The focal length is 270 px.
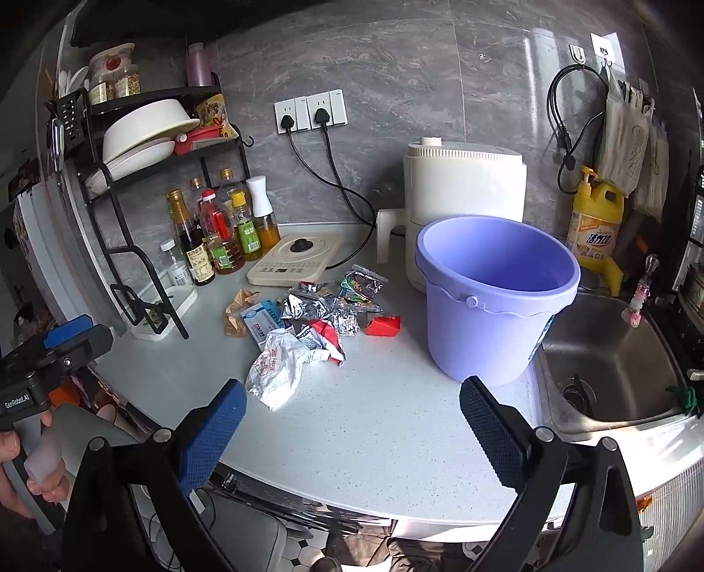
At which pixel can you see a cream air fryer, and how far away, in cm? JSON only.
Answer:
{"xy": [462, 185], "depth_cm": 33.0}

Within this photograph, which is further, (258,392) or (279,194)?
(279,194)

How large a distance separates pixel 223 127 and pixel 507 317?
74.4cm

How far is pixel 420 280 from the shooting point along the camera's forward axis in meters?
0.454

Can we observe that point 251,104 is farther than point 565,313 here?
Yes

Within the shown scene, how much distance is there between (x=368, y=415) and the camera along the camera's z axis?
304 mm

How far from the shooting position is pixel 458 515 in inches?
7.44

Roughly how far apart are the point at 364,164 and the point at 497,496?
0.653m

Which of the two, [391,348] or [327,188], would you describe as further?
[327,188]

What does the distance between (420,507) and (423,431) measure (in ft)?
0.302

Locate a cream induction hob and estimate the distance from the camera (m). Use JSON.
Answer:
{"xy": [297, 259], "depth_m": 0.590}

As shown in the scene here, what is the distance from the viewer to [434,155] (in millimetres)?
324

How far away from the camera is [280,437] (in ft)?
0.951

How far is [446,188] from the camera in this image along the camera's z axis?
0.341 meters

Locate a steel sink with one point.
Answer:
[616, 365]

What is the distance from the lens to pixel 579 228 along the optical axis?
42.4 cm

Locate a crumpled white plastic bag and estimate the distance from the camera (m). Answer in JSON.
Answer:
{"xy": [277, 367], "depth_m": 0.345}

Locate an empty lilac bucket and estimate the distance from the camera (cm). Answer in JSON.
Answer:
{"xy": [497, 299], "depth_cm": 20.2}

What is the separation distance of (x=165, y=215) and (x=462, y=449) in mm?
796

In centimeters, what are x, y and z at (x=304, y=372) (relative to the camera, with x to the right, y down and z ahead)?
(-6.8, 10.0, 37.0)

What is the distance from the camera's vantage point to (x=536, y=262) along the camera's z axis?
30.1cm

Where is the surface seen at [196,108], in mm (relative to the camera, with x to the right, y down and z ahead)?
(-436, -542, 520)
